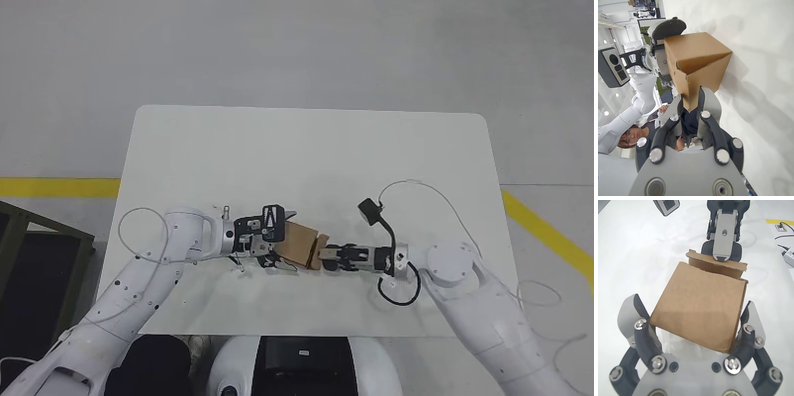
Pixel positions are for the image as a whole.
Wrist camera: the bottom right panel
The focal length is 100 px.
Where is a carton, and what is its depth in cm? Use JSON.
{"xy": [698, 308], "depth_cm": 9.9}
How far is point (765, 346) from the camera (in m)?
0.153
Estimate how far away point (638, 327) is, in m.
0.074
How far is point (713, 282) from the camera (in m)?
0.113
